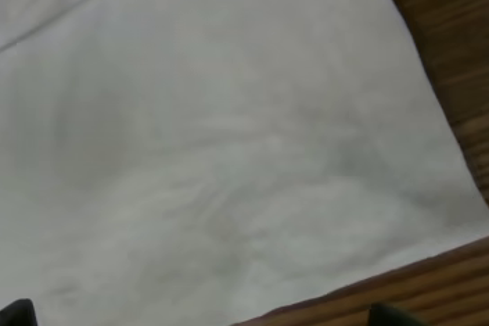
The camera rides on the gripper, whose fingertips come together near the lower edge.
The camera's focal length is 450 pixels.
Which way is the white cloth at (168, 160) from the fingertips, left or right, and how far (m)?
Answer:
Left: 0.018 m
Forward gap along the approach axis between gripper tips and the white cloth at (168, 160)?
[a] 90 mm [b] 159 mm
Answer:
a
